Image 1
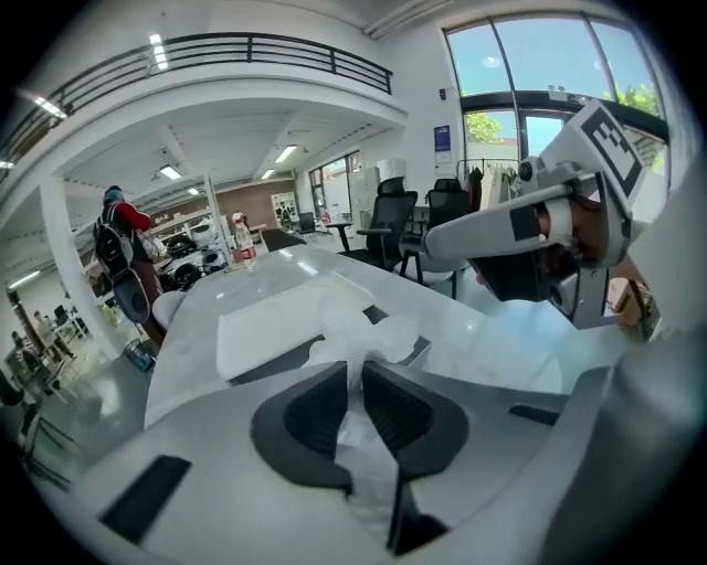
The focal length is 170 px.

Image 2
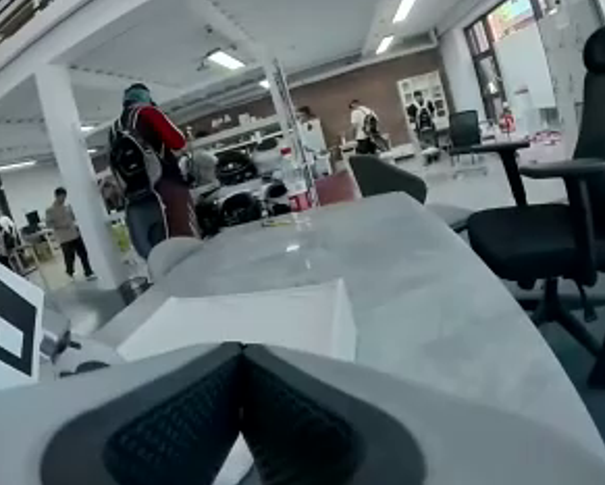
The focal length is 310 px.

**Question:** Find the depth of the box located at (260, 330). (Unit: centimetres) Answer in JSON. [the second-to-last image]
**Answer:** {"value_cm": 23.1}

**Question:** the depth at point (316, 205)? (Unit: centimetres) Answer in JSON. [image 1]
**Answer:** {"value_cm": 509.5}

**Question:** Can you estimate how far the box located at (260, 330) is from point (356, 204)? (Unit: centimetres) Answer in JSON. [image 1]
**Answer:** {"value_cm": 399.9}

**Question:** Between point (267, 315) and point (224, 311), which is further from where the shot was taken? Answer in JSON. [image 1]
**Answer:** {"value": "point (224, 311)"}

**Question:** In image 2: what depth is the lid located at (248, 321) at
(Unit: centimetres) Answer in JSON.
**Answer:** {"value_cm": 35.0}

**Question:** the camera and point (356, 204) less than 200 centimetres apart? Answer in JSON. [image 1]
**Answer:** {"value": false}

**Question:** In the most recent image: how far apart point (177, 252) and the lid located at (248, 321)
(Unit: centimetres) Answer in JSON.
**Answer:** {"value_cm": 63.7}

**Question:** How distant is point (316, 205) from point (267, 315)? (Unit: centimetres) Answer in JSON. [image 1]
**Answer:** {"value_cm": 556.4}

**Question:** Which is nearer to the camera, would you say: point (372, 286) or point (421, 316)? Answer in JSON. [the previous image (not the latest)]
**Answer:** {"value": "point (421, 316)"}

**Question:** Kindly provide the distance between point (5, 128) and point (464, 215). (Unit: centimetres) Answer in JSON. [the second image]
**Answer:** {"value_cm": 543.8}

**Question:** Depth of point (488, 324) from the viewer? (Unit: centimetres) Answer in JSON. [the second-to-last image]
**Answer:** {"value_cm": 27.5}

